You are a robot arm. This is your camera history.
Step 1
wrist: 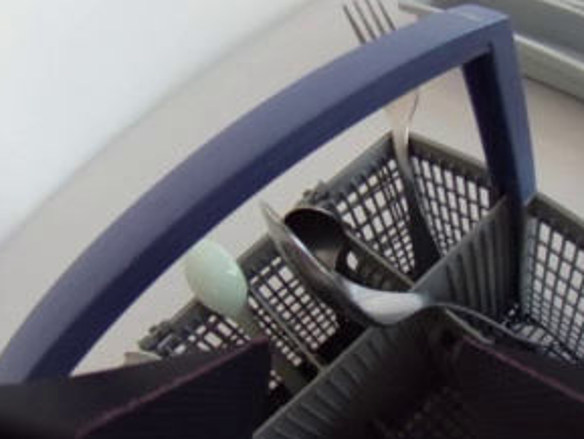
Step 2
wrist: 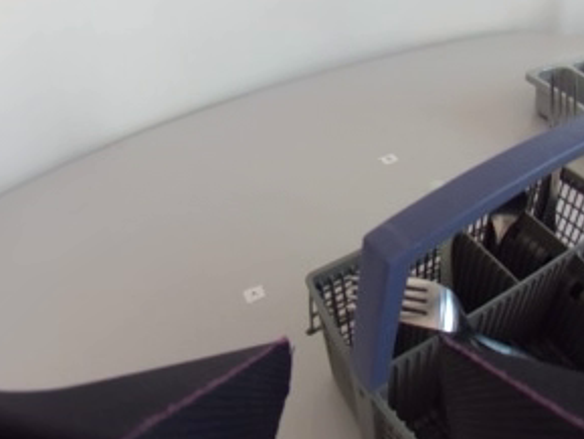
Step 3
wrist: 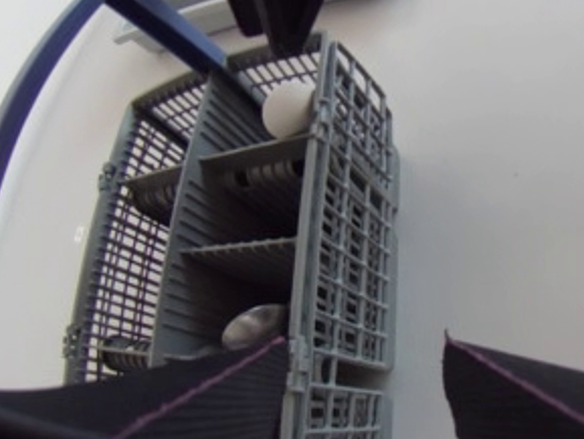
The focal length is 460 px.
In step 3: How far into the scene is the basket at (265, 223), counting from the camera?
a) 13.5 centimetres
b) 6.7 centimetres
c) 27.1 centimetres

c

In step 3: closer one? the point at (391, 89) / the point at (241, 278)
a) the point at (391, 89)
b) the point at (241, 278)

b

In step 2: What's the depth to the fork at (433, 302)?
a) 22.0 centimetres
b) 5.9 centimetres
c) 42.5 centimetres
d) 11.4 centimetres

a

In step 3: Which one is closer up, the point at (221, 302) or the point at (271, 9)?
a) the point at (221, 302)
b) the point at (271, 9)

b

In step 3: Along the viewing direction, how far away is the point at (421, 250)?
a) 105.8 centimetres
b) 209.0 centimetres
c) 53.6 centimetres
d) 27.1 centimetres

d

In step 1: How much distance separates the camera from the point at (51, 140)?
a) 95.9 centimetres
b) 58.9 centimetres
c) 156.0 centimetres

b

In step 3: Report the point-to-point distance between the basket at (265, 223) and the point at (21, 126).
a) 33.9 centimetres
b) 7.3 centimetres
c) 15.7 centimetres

c

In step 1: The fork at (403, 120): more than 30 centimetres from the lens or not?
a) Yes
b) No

b

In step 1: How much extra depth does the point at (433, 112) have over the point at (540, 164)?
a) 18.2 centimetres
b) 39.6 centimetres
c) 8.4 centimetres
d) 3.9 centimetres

c

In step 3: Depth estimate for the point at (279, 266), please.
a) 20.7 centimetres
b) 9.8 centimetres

a

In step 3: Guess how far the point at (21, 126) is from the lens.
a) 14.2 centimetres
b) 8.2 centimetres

a

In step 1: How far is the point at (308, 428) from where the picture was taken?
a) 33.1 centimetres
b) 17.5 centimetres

b

